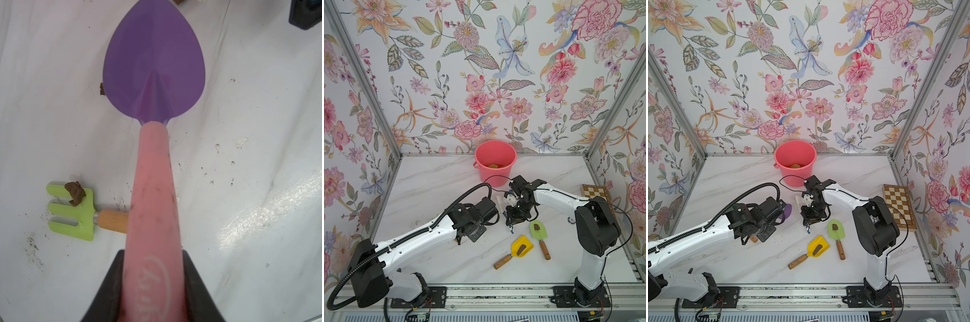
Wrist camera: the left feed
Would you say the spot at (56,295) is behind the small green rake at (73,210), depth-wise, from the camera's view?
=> Yes
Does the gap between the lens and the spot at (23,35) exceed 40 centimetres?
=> No
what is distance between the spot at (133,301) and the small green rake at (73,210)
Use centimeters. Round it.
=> ~24 centimetres
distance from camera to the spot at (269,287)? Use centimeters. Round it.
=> ~22 centimetres
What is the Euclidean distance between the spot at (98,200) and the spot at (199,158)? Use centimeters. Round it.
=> ~15 centimetres
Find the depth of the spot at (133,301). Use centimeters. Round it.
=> ~6 centimetres
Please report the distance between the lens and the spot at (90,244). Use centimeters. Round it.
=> ~28 centimetres
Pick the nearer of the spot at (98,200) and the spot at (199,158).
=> The spot at (199,158)
